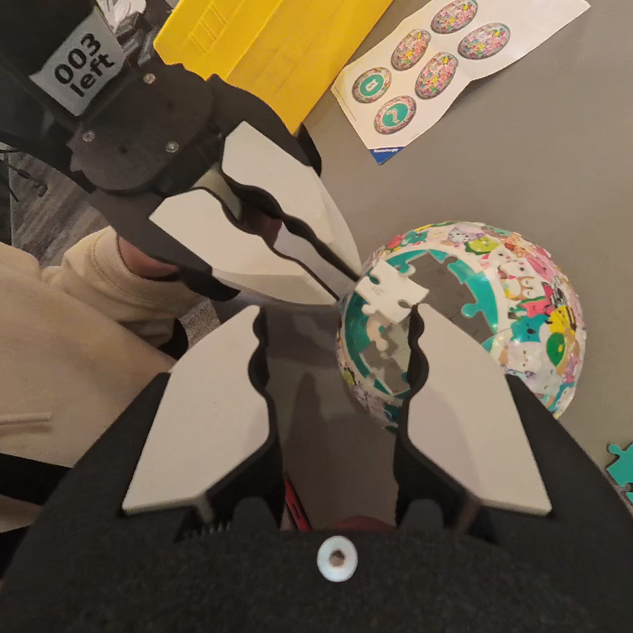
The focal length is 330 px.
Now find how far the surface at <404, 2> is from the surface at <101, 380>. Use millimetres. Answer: 506 millimetres.
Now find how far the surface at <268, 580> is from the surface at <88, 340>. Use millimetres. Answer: 298 millimetres.
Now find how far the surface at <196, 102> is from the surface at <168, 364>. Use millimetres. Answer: 252 millimetres.
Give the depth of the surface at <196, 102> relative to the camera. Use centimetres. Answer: 16.5 centimetres.
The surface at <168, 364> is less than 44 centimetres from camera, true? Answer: Yes.
